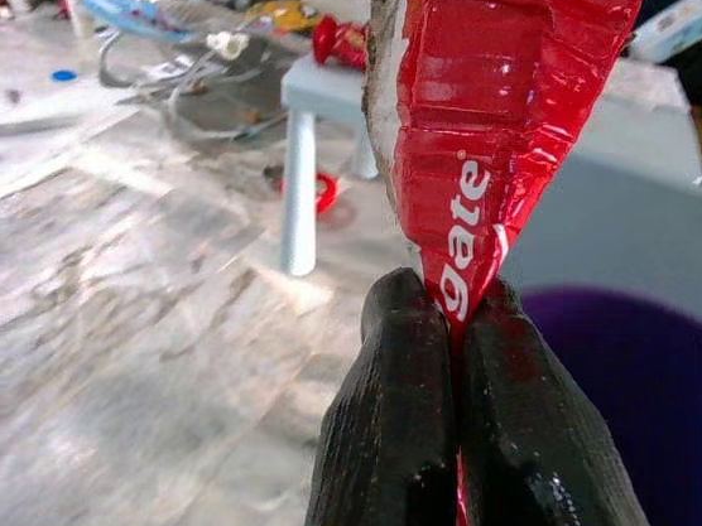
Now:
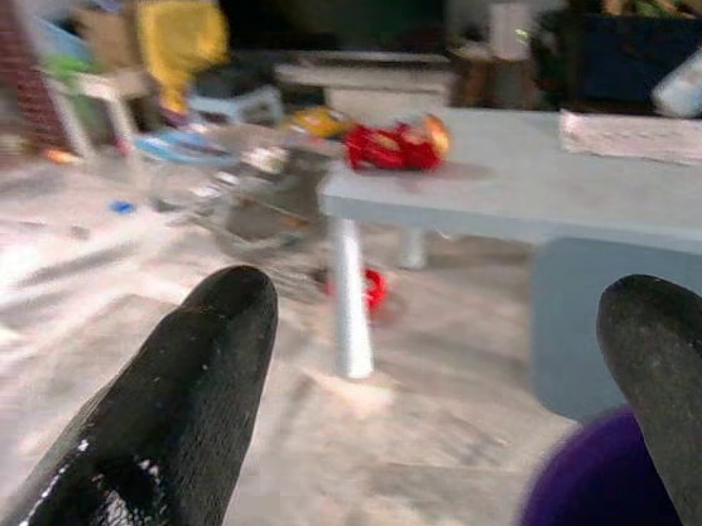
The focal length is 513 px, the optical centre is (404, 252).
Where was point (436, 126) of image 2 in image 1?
hidden
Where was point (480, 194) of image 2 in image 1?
hidden
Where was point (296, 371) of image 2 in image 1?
[240, 262]
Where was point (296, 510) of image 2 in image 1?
[228, 386]
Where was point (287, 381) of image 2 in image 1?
[230, 271]
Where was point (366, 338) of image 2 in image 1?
[311, 236]
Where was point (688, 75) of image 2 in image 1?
[664, 20]
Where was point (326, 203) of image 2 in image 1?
[286, 93]
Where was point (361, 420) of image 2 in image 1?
[298, 313]
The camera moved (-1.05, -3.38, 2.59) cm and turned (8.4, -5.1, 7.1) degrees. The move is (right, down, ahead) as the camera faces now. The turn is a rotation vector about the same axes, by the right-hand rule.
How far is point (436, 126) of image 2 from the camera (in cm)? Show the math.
In image 1: hidden, so can't triangulate
Depth by eye ≈ 91.7 cm
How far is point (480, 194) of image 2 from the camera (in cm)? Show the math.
In image 1: hidden, so can't triangulate
Depth by eye ≈ 88.4 cm
